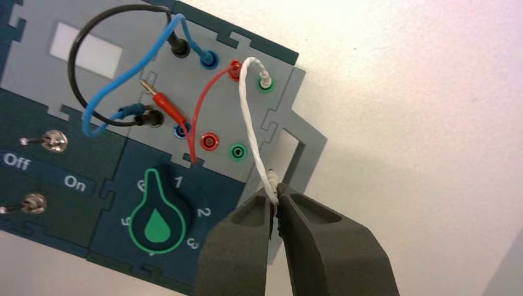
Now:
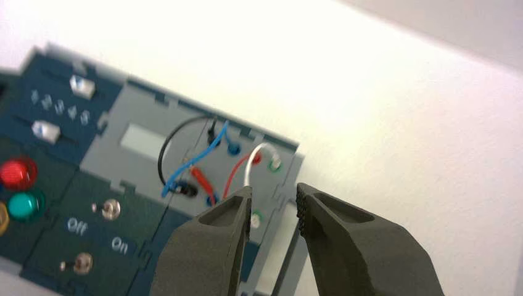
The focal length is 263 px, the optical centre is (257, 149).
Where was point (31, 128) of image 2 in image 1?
out of view
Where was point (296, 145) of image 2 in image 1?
[295, 55]
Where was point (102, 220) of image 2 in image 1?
[47, 155]
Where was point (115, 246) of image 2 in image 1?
[70, 185]
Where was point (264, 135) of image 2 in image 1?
[251, 42]
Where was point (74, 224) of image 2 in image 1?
[14, 161]
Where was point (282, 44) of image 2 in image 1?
out of view
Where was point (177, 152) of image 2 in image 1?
[130, 65]
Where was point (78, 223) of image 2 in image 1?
[18, 159]
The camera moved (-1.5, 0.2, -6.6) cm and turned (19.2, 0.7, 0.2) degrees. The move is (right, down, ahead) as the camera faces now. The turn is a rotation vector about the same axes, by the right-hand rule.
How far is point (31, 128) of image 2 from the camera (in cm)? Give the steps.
Match in image 1: out of view, so can't triangulate
Depth: about 26.7 cm
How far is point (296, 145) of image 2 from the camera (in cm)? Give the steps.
Match in image 1: (295, 55)
Lens distortion: small
With the camera's turn undone = (295, 55) rotated by (-19.2, -0.7, -0.2) degrees = (289, 147)
Disparity in x = 289 - 296 = -7 px, too small to triangulate
Depth: about 27.7 cm
